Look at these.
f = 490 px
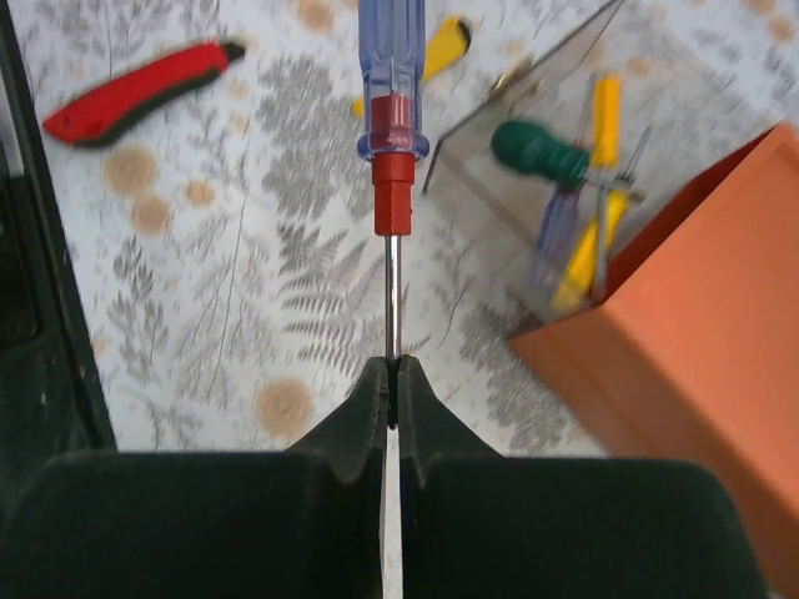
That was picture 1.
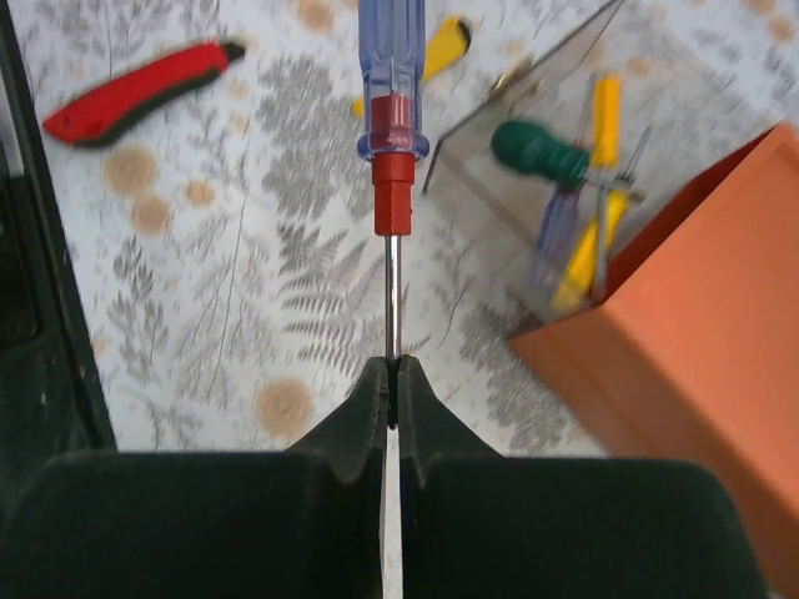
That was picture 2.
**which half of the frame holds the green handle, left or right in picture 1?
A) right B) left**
A

